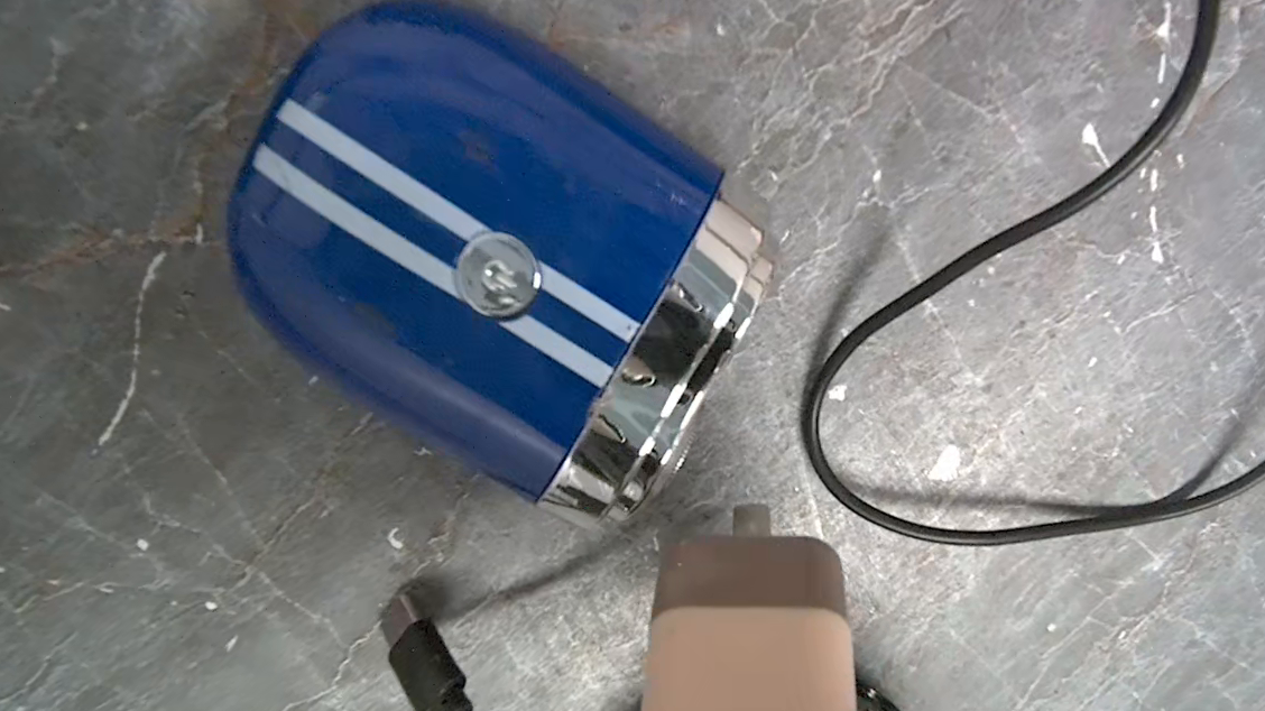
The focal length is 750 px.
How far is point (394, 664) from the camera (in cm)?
13.6
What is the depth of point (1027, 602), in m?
0.162
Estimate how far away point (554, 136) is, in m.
0.100
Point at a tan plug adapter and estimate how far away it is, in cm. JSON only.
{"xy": [745, 657], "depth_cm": 9.3}
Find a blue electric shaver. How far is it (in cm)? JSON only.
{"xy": [478, 250], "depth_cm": 9.8}
